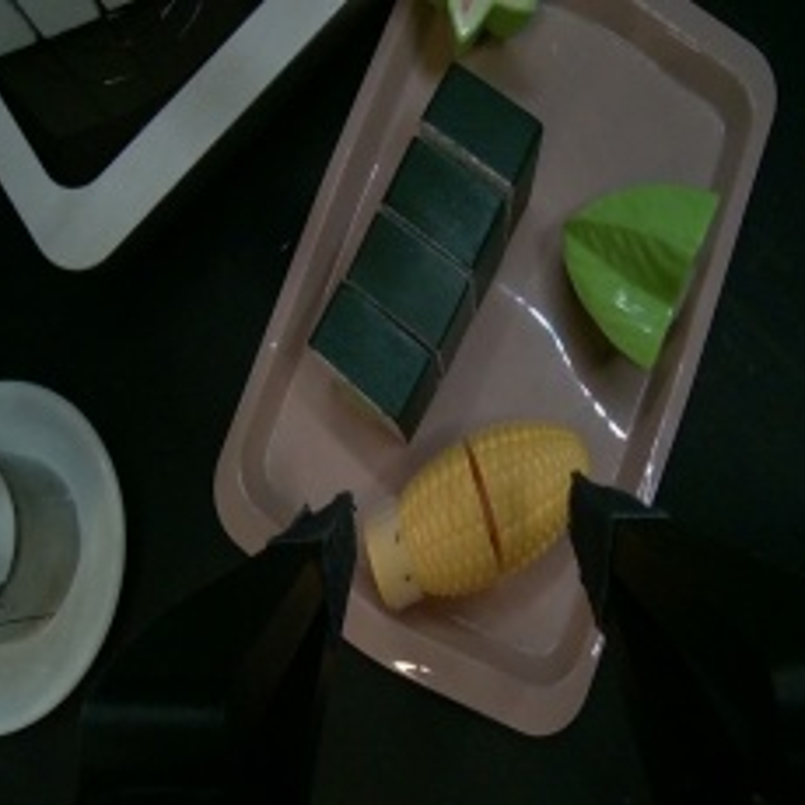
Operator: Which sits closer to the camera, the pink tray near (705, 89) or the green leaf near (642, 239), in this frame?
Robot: green leaf
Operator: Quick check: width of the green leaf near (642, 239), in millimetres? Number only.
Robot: 43
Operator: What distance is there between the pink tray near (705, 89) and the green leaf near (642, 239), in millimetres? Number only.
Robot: 77
